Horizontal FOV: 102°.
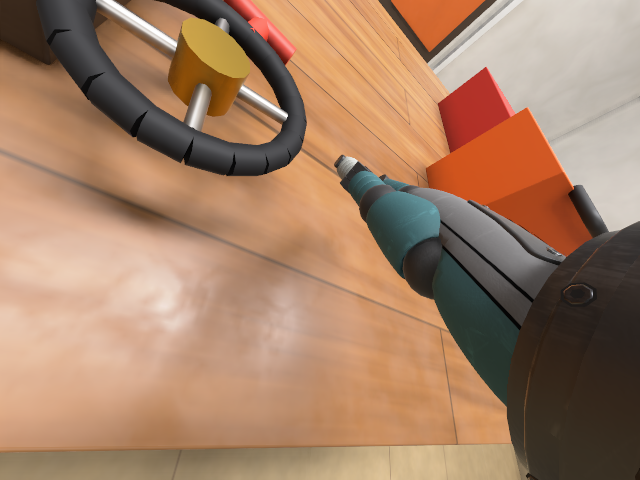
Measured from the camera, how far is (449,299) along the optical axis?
6.3 centimetres

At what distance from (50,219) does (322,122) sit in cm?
26.1

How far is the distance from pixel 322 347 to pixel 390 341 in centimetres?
8.3

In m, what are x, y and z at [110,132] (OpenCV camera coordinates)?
(-0.124, -0.063, 0.153)

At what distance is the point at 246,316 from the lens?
16.5cm

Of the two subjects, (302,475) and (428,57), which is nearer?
(302,475)

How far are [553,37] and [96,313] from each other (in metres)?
3.324

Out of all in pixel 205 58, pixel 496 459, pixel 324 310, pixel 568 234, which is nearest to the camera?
pixel 205 58

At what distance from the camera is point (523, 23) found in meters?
2.079

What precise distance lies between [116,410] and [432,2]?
270.3cm

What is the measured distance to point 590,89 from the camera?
2.443m

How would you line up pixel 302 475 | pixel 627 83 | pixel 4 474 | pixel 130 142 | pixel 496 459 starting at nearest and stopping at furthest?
pixel 130 142 < pixel 4 474 < pixel 302 475 < pixel 496 459 < pixel 627 83

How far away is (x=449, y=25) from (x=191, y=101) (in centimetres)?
268.1

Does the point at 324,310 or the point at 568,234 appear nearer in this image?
the point at 324,310

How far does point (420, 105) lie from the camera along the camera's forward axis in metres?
0.617

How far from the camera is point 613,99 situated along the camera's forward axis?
250.0 cm

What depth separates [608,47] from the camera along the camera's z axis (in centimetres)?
216.3

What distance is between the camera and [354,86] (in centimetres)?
40.8

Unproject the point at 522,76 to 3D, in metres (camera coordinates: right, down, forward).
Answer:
(1.869, -1.509, 2.401)

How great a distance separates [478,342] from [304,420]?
0.492 ft

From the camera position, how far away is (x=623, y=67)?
2.273 meters

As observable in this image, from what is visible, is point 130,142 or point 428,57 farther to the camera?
point 428,57

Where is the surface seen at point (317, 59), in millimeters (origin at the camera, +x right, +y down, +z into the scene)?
(-3, -250, 360)
